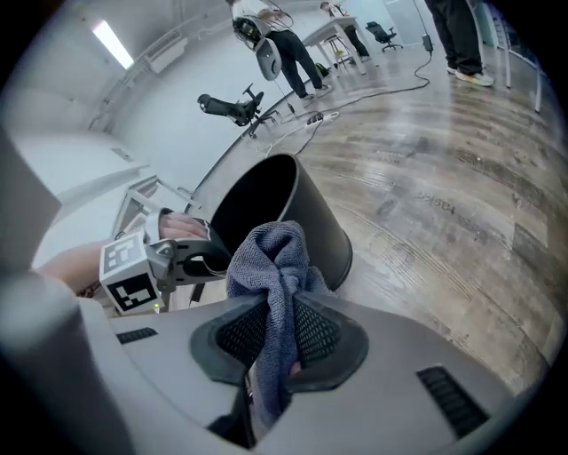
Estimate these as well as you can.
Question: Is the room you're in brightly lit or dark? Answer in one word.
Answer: Bright

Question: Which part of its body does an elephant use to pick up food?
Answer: Its trunk

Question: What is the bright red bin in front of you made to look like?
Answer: The bin in front of you isn't bright red; it's black or dark grey.

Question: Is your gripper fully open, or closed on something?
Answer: Closed on something

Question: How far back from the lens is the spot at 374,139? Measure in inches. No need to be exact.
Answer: approx. 17 inches

